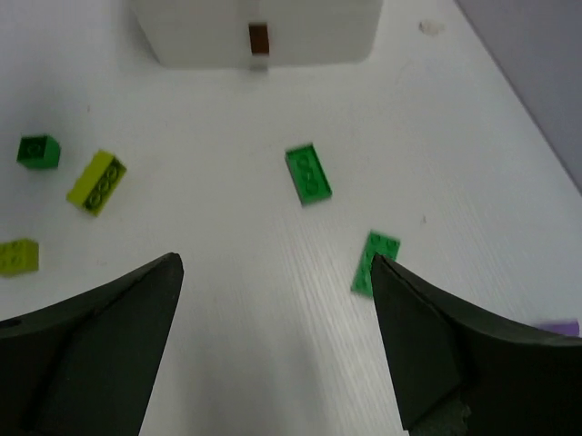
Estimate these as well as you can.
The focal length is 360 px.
Is the yellow-green brick seen at (92, 191) less than 0.6 m away from the gripper tips or not? (yes/no)

yes

